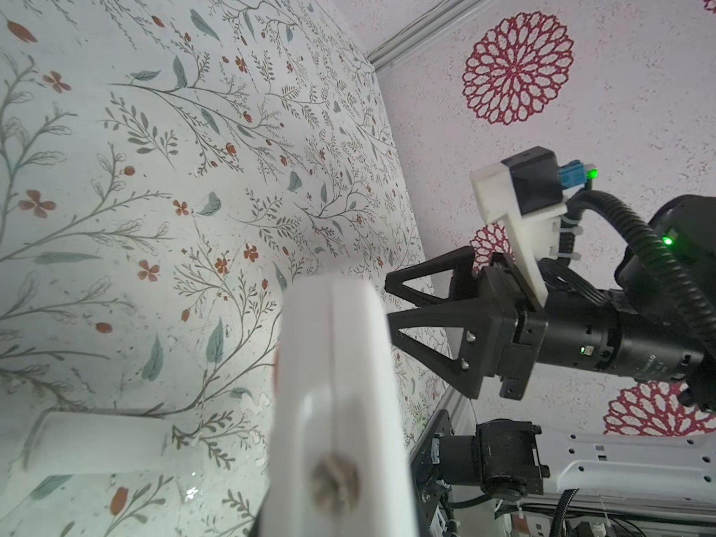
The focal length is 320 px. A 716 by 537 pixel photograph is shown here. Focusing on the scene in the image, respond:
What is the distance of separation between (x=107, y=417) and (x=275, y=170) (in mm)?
257

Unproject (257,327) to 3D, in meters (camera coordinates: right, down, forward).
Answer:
(-0.087, 0.047, 0.272)

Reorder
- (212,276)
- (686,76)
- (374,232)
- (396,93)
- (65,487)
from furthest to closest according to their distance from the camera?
1. (396,93)
2. (686,76)
3. (374,232)
4. (212,276)
5. (65,487)

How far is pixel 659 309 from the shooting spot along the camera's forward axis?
0.20m

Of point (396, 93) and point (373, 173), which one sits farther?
point (396, 93)

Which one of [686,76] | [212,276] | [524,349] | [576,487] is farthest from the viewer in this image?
[686,76]

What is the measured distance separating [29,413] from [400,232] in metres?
0.58

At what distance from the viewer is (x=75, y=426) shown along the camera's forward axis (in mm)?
153

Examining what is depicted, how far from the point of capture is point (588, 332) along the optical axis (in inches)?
8.88

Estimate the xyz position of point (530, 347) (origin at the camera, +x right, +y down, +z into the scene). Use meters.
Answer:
(0.107, 0.046, 0.208)

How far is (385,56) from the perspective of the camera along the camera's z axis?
80.9 cm

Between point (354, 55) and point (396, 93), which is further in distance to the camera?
point (396, 93)

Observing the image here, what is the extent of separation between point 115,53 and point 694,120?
84.6cm

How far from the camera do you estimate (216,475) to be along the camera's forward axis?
0.21 meters

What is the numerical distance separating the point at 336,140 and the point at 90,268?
395 millimetres

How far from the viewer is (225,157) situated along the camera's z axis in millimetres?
288

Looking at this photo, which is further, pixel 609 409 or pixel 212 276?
pixel 609 409

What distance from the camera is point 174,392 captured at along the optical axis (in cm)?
19.9

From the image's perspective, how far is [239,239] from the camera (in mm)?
280

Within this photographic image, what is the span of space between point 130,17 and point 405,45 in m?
0.70

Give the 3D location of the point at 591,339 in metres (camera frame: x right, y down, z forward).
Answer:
(0.155, 0.045, 0.225)

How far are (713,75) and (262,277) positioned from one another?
2.643 ft

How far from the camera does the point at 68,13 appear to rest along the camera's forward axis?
0.20 meters
